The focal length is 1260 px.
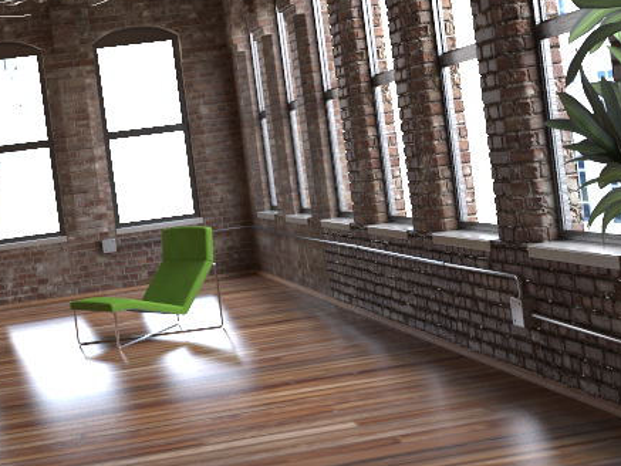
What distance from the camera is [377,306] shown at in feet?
29.8

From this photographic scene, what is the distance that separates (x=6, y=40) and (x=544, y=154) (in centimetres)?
843

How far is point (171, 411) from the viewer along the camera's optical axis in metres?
6.65

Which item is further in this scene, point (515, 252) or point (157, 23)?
point (157, 23)

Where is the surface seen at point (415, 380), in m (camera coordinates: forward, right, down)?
(6.72, 0.55, 0.77)

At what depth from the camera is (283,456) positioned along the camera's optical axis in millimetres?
5377

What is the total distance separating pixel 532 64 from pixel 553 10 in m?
0.29

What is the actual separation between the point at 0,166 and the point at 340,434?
862cm

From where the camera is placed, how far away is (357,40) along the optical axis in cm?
896

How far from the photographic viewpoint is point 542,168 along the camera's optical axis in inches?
242

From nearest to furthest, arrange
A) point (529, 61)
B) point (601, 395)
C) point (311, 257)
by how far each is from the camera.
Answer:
1. point (601, 395)
2. point (529, 61)
3. point (311, 257)

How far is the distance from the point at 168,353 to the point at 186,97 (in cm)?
553

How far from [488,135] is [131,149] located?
776 cm

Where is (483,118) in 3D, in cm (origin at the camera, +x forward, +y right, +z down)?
(699, 95, -63)

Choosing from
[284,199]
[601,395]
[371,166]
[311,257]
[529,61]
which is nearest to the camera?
[601,395]

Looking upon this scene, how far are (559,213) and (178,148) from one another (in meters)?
8.16

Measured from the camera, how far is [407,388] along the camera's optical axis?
6.52 metres

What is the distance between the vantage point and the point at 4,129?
13.4 metres

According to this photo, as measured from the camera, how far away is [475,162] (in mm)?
7222

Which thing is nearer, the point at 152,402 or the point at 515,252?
the point at 515,252

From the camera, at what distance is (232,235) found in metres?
13.8

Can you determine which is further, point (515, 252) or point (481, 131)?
point (481, 131)

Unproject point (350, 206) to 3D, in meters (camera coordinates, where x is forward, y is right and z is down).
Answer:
(10.14, 0.32, -0.21)
